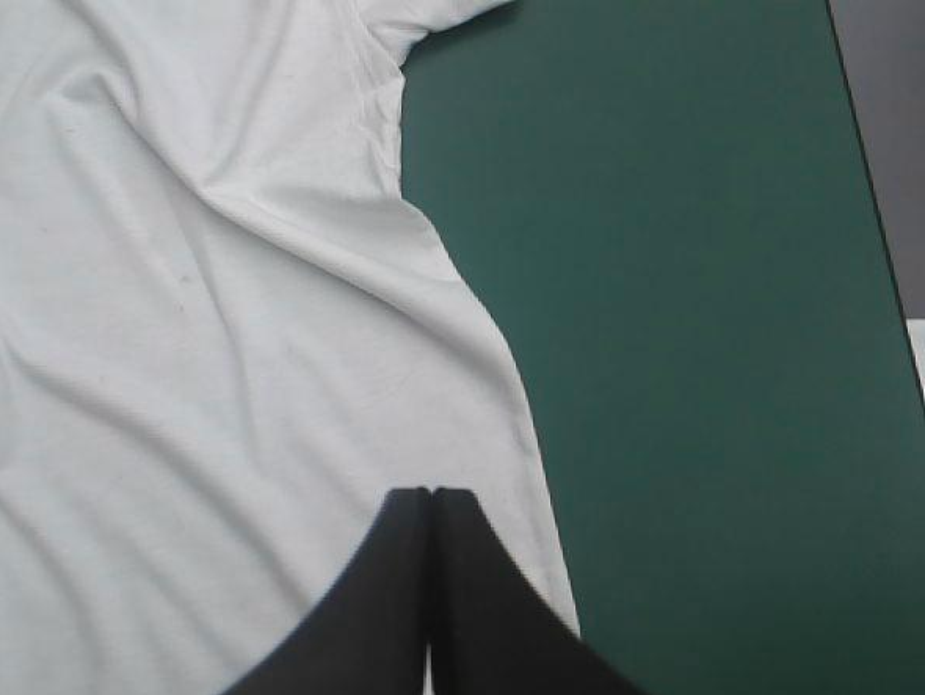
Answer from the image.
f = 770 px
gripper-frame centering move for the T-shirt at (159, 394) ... 12.3 cm left and 7.7 cm down
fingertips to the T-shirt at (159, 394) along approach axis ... 22.3 cm
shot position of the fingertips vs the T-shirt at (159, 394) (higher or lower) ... lower
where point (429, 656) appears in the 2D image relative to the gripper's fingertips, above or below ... below
